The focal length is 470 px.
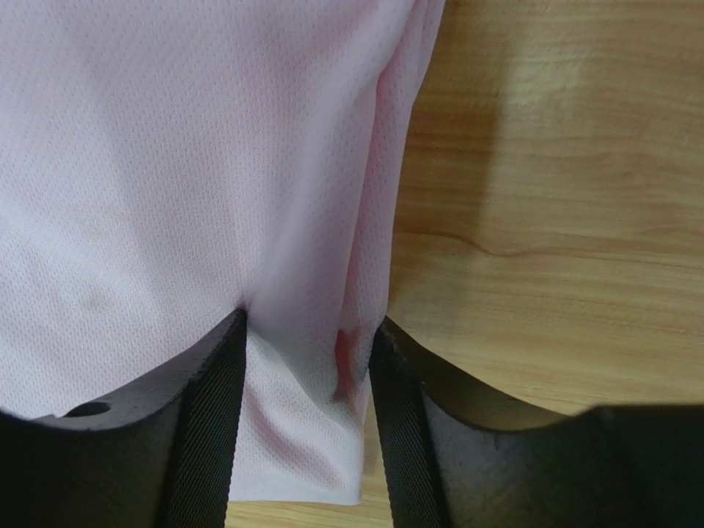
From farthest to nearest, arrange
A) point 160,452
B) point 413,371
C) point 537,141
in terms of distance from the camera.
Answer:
point 537,141 → point 413,371 → point 160,452

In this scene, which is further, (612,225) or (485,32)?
(612,225)

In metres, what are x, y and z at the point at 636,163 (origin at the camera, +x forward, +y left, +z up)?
(0.118, -0.067, 0.024)

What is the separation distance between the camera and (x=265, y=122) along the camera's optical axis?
11.7 centimetres

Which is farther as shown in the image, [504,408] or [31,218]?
[31,218]

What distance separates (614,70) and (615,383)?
9.7 centimetres

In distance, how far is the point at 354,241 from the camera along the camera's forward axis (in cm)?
12.6

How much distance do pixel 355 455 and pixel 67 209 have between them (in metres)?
0.127

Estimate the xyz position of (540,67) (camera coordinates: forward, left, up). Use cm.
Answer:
(10.9, -4.2, 4.4)

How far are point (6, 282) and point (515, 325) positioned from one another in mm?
161

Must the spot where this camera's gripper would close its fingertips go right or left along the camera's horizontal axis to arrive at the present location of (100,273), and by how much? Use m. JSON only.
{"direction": "left", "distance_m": 0.065}

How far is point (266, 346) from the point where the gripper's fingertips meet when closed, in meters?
0.016

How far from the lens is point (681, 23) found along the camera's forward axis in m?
0.102

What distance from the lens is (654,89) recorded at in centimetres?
10.9

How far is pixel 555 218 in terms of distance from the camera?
0.128 metres

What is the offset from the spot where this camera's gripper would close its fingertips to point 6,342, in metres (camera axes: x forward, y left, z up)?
(0.006, 0.108, -0.011)

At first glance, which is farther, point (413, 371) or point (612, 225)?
point (612, 225)

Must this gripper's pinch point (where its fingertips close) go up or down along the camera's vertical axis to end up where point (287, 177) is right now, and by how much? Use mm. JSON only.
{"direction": "up", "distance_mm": 39}

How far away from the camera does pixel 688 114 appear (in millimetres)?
111

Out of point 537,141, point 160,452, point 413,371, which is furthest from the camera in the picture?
point 537,141

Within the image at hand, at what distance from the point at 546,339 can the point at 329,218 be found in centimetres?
7.9

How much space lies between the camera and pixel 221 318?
149mm

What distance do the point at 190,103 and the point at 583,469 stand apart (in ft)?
0.370

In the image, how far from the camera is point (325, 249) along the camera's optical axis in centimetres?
12.4

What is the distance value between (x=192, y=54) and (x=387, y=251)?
2.78 inches

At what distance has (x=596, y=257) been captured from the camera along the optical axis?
133 mm

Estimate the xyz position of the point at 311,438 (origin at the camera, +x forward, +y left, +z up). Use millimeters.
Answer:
(167, 15, -62)
